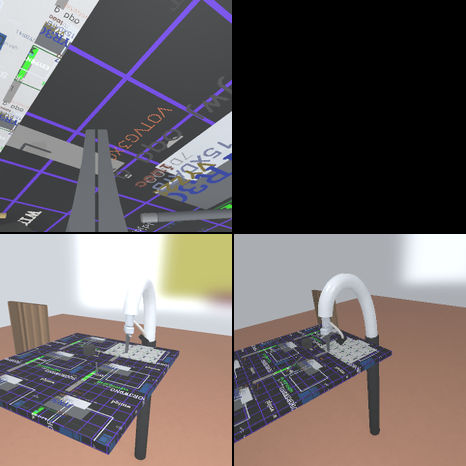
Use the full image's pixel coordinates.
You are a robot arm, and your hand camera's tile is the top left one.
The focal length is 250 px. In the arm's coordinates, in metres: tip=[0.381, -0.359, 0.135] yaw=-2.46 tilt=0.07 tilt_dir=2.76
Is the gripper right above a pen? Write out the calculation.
Pen: pixel (218, 213)
Going straight down, the gripper lands at: (93, 81)
Error right in the picture ≈ 0.108 m
Error up in the picture ≈ -0.148 m
Picture right, in the arm's axes = (cos(yaw), sin(yaw)) = (cos(-2.46), sin(-2.46)) = (-0.777, -0.630)
Picture up, in the arm's axes = (-sin(yaw), cos(yaw)) = (0.630, -0.777)
Move = error right × picture right + error up × picture up = 0.108 × (-0.777, -0.630) + (-0.148) × (0.630, -0.777) = (-0.177, 0.047) m
Target = tip + move = (0.381, -0.359) + (-0.177, 0.047) = (0.204, -0.312) m
Distance to move = √((-0.177)² + 0.047²) = 0.183 m
Lined up (within 0.02 m)? 0.183 ≥ 0.02, so no
